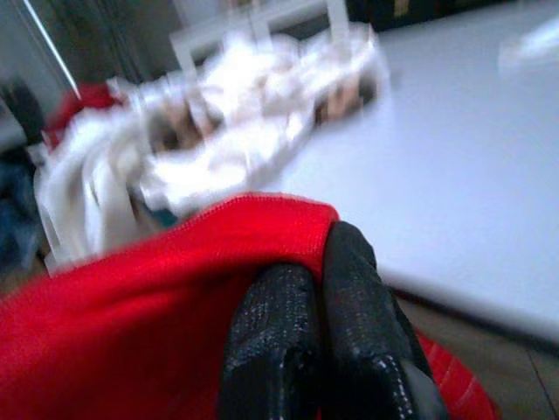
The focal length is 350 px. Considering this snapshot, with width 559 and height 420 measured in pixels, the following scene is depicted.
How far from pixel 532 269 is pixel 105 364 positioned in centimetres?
19.2

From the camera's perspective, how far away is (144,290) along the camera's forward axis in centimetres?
7.8

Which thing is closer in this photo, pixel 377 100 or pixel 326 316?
pixel 326 316

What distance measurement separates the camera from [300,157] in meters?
0.386

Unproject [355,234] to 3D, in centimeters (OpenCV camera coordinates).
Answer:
(1.7, 0.7, 8.0)

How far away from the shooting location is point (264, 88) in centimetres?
43.2

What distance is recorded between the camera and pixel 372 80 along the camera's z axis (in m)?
0.449

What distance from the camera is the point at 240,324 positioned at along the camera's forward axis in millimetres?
61

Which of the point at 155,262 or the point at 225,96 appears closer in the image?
the point at 155,262

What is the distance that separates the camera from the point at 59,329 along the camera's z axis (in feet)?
0.256

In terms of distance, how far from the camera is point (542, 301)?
161 millimetres

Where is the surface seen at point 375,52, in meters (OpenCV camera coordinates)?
(0.121, -0.194, 0.443)

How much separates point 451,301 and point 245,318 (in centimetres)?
15.2

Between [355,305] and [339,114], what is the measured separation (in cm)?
40.3

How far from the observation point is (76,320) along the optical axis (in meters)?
0.079

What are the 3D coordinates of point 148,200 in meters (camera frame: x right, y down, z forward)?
(-0.150, -0.006, 0.402)

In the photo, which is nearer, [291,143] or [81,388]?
[81,388]

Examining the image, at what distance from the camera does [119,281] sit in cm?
7.9

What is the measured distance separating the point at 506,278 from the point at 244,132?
29.2cm

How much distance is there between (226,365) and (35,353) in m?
0.047
